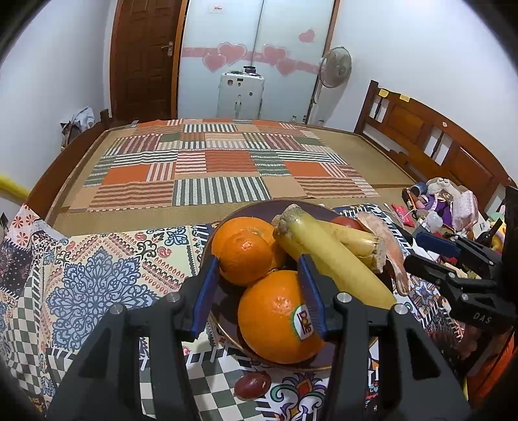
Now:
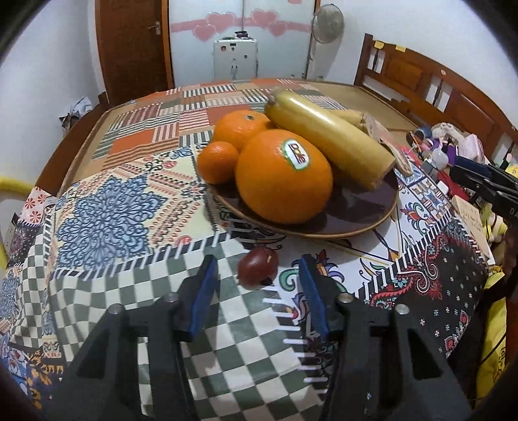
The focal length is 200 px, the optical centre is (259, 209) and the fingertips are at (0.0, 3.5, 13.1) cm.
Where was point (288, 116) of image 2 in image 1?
[298, 250]
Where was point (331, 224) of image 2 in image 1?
[320, 357]
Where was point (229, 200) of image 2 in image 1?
[227, 326]
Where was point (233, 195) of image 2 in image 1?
[232, 320]
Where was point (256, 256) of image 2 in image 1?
[252, 381]
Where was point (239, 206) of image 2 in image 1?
[238, 338]
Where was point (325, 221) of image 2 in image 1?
[314, 358]
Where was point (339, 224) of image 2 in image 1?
[327, 355]
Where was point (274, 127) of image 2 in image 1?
[282, 262]
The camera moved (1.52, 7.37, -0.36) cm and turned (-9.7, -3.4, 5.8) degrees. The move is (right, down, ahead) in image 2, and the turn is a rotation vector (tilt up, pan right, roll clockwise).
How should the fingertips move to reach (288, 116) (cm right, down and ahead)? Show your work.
In image 1: (298, 250)
Lens distortion: too large to triangulate
Depth ≈ 13.8 cm
Right of the camera ≈ 2.2 cm
Down from the camera ≈ -7.0 cm
From the fingertips = (right, down, depth) - fingertips = (2.2, -7.0, 13.8) - (0.0, 3.5, 13.1) = (2.2, -10.5, 0.7) cm
Between the fingers? no
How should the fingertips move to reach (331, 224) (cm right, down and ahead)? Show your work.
In image 1: (320, 357)
Lens distortion: too large to triangulate
Depth ≈ 13.8 cm
Right of the camera ≈ 5.2 cm
Down from the camera ≈ 1.2 cm
From the fingertips = (right, down, depth) - fingertips = (5.2, 1.2, 13.8) - (0.0, 3.5, 13.1) = (5.2, -2.3, 0.7) cm
Between the fingers? no
